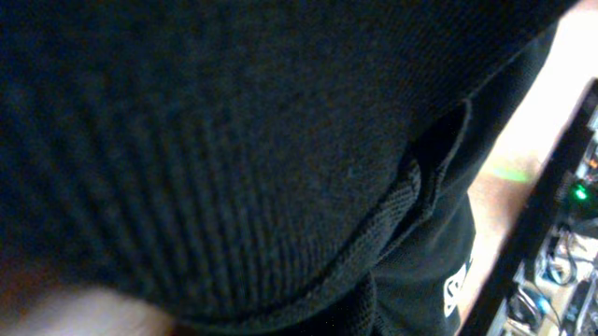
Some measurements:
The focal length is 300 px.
<question>Give me the range from the camera to pixel (549, 146). No need to be exact.</question>
<answer>366mm</answer>
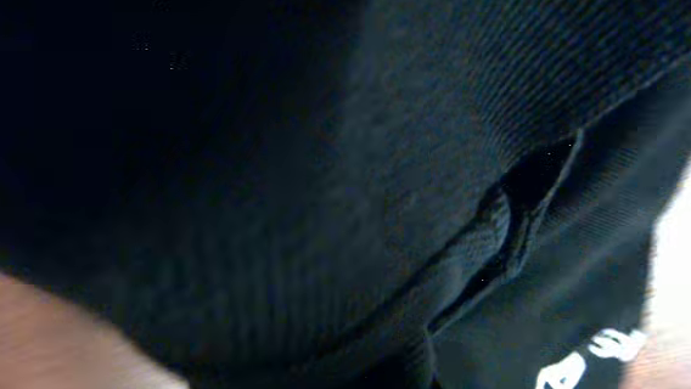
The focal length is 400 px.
<question>Give me the range from the camera to pixel (652, 286). No need to be exact.</question>
<answer>151mm</answer>
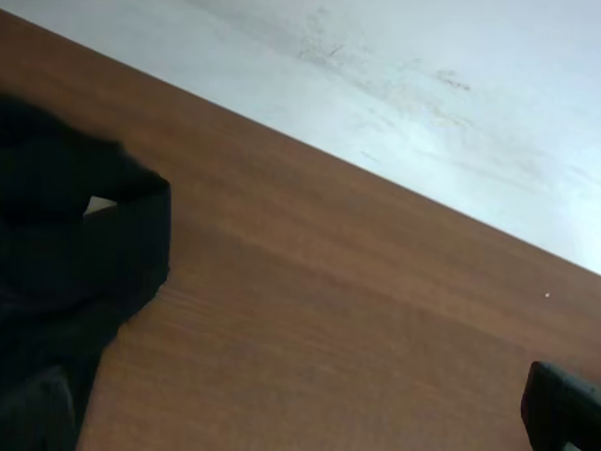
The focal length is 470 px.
<question>Give me the range from the camera to pixel (433, 326). No need to be exact.</question>
<answer>528mm</answer>
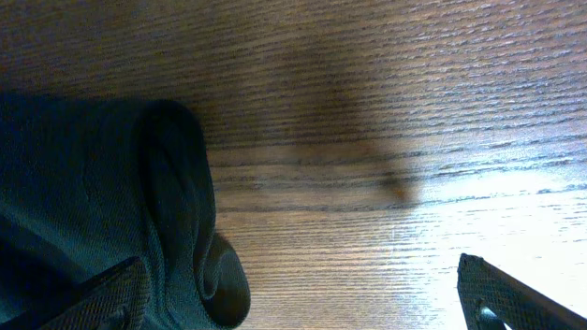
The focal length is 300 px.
<question>Give me the range from the camera to pixel (384, 195). No need to be exact.</question>
<answer>120mm</answer>
